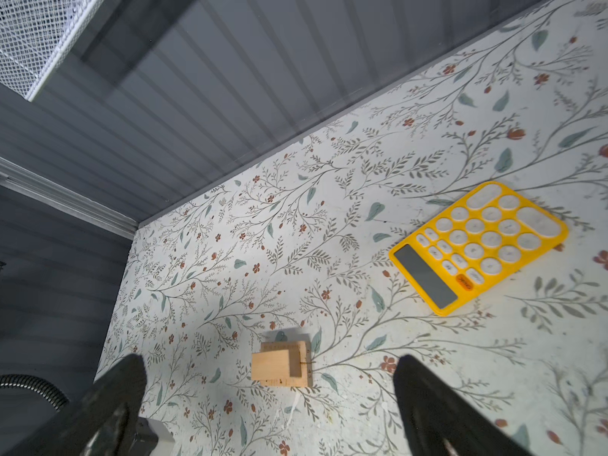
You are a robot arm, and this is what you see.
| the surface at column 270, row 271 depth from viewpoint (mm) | 433 |
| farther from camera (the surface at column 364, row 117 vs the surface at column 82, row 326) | surface at column 82, row 326 |
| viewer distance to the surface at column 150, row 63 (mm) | 403 |
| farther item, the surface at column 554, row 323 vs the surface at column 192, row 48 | surface at column 192, row 48 |
